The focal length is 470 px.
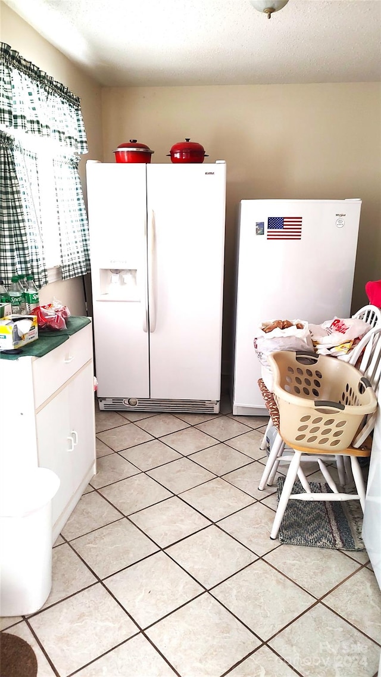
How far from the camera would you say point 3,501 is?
68.5 inches

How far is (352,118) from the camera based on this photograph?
137 inches

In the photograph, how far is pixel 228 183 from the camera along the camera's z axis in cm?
367

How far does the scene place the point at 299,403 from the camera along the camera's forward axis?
183 cm

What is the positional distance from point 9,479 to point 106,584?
547mm

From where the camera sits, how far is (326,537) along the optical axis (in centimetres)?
206

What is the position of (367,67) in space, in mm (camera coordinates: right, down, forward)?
(1177, -1800, 3092)

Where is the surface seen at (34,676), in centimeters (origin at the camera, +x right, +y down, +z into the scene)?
(-48, 103, 142)

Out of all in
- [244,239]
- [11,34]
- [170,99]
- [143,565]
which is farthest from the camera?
[170,99]

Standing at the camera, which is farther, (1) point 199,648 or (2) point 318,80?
(2) point 318,80

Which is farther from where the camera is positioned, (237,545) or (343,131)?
(343,131)

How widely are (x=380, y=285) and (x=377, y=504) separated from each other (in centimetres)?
115

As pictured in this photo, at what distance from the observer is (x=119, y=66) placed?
3.10m

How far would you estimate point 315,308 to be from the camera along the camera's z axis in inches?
120

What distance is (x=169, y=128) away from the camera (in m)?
3.62

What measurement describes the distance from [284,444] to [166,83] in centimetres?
275

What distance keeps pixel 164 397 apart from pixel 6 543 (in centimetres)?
180

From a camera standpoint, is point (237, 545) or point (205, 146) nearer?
point (237, 545)

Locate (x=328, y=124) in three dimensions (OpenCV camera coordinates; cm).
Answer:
(104, -161, 351)

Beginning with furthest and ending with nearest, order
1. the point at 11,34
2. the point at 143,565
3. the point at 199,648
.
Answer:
the point at 11,34 > the point at 143,565 > the point at 199,648

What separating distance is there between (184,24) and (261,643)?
2.80 m

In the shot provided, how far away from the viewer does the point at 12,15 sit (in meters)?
2.29

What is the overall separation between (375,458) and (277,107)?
2779mm
